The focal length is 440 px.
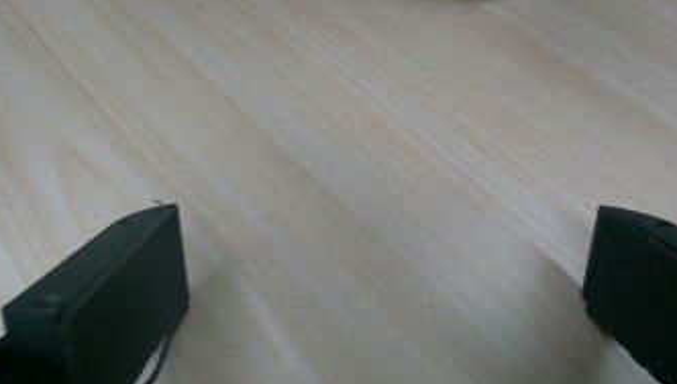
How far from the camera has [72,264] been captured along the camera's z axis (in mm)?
66

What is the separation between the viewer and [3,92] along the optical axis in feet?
0.42

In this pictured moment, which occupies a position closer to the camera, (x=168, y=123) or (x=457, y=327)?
(x=457, y=327)

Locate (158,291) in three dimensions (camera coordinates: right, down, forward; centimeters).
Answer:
(-3.2, 1.7, 7.7)

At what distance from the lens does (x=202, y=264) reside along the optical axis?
0.10 meters

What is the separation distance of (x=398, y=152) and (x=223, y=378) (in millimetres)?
69

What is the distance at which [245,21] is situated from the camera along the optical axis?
14.2 centimetres

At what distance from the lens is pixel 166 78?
131 mm

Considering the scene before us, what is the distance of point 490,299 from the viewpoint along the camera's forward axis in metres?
0.10

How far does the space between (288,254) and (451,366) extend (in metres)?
0.04

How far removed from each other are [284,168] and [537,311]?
0.07 meters

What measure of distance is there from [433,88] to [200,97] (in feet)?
0.22

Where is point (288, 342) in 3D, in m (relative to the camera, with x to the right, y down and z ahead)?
(-0.011, 0.033, 0.096)

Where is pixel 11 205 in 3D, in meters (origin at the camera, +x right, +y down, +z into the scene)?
(-0.082, 0.003, 0.112)

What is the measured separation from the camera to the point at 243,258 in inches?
4.14

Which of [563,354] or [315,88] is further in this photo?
[315,88]

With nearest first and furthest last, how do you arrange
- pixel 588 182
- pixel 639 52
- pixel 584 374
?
pixel 584 374 < pixel 588 182 < pixel 639 52

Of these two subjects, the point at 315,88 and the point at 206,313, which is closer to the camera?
the point at 206,313

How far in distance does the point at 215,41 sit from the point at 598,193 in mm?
118

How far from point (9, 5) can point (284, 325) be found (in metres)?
0.14

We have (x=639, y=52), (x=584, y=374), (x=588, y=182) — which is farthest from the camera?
(x=639, y=52)

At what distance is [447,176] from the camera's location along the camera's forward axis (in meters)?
0.12

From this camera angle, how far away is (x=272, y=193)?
0.11 meters
